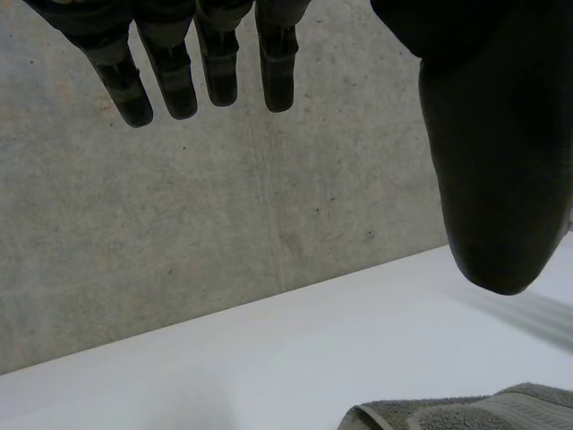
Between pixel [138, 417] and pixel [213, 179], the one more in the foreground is pixel [138, 417].
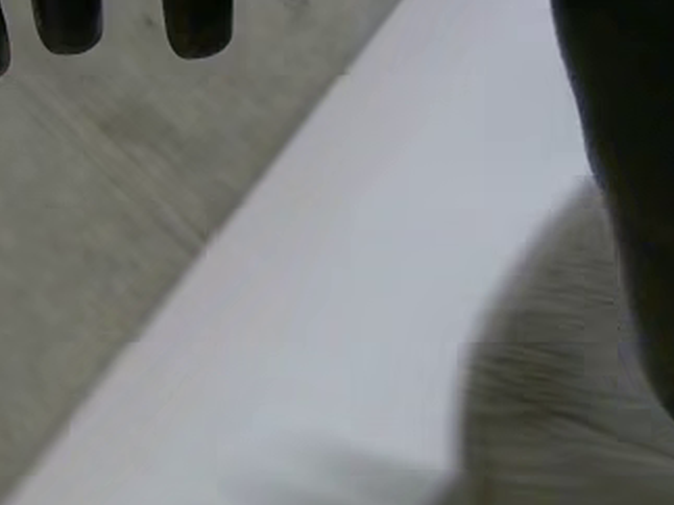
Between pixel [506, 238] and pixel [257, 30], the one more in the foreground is pixel [506, 238].
